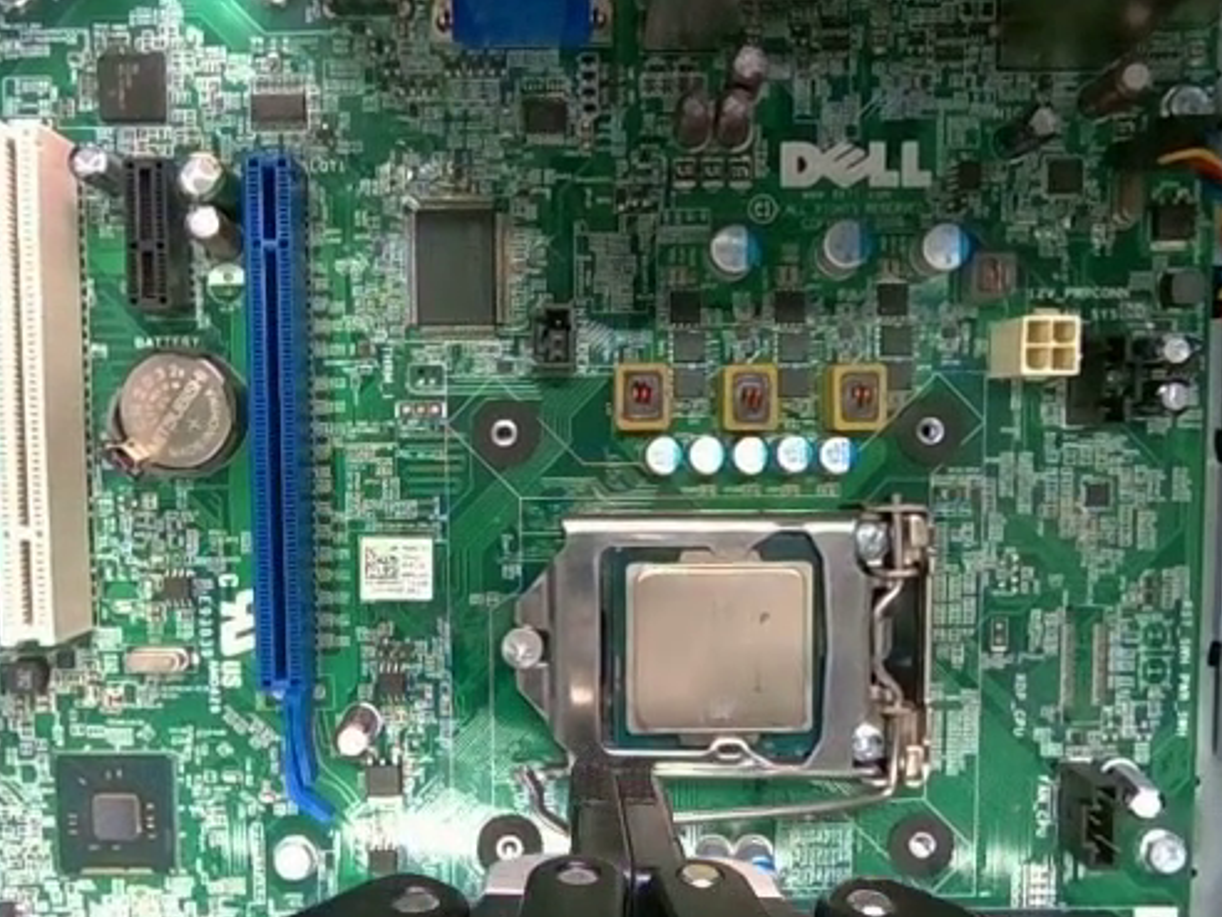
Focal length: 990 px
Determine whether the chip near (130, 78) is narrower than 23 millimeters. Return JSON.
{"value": true}
